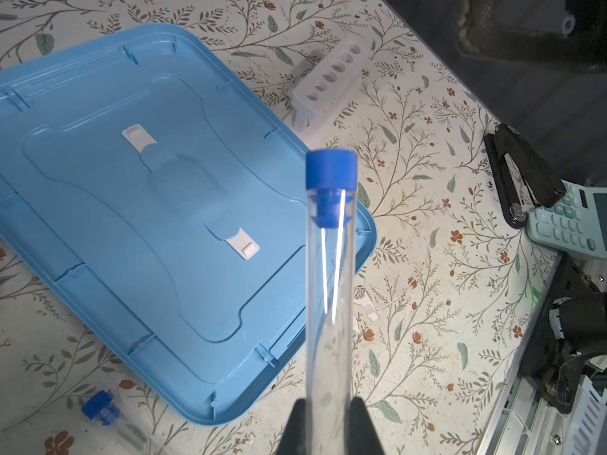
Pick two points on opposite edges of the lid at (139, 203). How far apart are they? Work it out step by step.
True size ≈ 25.3 cm
Edges: (53, 290), (252, 92)
Size in the image = √((252 - 53)² + (290 - 92)²) = 281 px
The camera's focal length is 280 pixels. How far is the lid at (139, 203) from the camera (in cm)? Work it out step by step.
Depth = focal length × true size / size in the image = 280 × 25.3 / 281 = 25.2 cm
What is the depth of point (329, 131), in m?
0.360
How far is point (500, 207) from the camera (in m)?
0.416
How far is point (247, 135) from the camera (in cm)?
31.3
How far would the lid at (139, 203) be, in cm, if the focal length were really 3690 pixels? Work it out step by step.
Depth = focal length × true size / size in the image = 3690 × 25.3 / 281 = 332.2 cm
